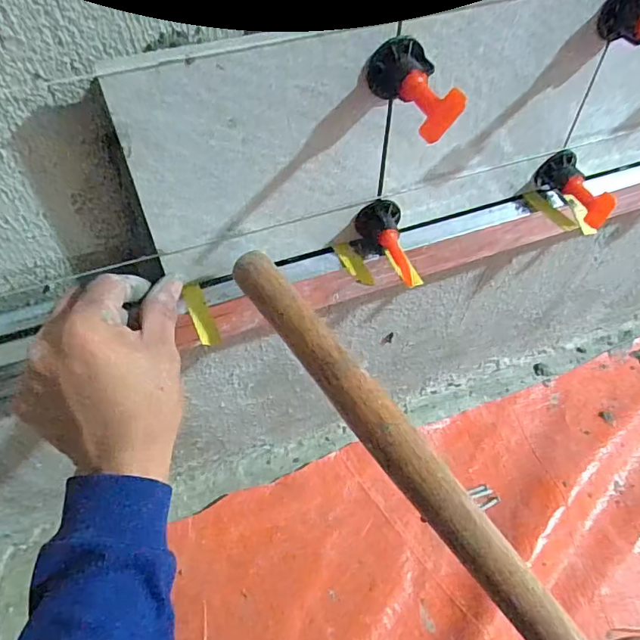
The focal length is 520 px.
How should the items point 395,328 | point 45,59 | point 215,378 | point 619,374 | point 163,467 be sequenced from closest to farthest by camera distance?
point 45,59
point 163,467
point 215,378
point 395,328
point 619,374

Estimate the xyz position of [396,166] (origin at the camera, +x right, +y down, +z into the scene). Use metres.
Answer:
(0.049, -0.099, 0.335)

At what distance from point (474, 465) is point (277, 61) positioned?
57.9cm

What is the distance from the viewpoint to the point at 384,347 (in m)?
0.58

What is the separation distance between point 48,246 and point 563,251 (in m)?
0.49

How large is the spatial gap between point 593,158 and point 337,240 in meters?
0.21

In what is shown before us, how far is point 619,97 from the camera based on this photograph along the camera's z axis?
364mm

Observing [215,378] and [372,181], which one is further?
[215,378]

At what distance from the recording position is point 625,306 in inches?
30.02

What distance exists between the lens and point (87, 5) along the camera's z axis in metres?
0.23

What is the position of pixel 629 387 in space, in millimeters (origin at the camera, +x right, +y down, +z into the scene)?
(444, 97, 741)

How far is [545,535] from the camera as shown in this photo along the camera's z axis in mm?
611

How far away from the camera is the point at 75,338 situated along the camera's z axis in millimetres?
253

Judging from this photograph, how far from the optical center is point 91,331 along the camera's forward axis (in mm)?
257

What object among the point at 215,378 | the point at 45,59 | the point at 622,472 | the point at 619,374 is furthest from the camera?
the point at 619,374

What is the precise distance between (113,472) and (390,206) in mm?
238

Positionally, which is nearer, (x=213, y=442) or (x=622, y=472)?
(x=213, y=442)

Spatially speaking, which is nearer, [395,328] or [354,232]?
[354,232]

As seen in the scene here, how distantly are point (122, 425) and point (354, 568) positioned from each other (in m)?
0.43

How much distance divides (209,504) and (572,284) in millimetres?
527

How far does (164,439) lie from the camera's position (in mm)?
282

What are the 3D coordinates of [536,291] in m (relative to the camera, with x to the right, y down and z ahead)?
(0.258, -0.034, 0.616)

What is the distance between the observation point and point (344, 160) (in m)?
0.32
